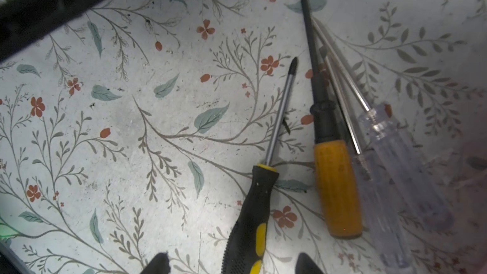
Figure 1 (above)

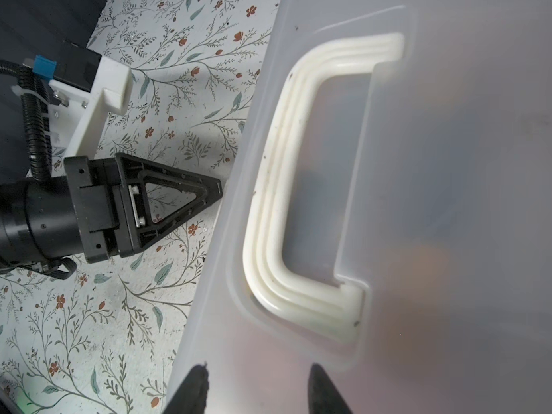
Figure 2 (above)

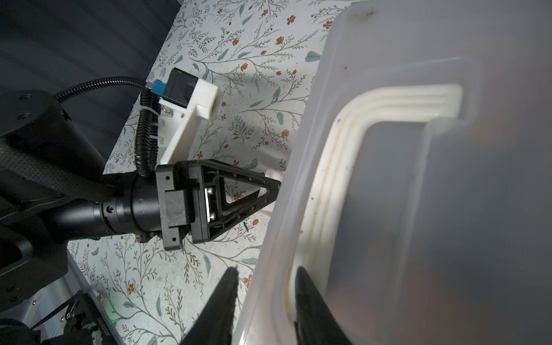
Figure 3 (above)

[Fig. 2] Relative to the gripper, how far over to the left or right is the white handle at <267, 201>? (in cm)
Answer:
right: 0.6 centimeters
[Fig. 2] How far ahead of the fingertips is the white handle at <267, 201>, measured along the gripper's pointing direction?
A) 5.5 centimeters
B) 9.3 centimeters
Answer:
A)
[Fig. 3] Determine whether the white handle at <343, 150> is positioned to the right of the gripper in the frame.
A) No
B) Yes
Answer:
B)
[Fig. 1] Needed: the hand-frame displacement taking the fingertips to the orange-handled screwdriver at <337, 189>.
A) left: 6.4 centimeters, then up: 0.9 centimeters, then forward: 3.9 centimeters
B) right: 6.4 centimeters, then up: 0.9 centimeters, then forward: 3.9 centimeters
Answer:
B)
